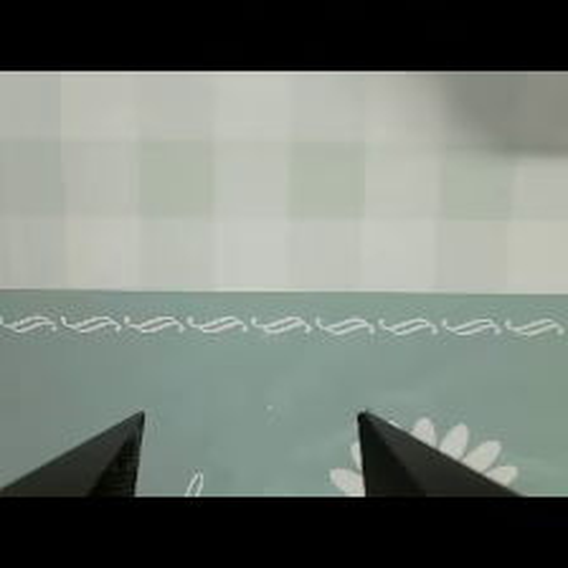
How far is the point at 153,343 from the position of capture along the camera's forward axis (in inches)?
13.43

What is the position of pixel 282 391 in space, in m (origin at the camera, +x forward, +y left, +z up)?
(0.349, -0.022, -0.046)

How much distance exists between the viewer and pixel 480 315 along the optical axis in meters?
0.343

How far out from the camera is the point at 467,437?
35.7 centimetres

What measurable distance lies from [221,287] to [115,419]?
0.102m

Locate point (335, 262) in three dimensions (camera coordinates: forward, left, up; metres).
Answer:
(0.335, -0.051, 0.031)

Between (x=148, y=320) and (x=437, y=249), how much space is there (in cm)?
17.2

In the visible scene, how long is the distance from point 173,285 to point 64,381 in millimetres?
87

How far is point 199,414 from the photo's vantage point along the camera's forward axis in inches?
13.80

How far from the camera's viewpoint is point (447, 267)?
33.7 centimetres

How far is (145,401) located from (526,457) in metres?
0.236

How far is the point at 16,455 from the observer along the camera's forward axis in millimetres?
352

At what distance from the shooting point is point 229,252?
1.088ft

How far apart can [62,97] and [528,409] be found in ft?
1.064

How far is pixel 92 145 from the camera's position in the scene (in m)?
0.318

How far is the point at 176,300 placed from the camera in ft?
1.105

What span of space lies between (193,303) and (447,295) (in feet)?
0.486

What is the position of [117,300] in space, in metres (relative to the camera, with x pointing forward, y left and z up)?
(0.336, 0.074, 0.009)
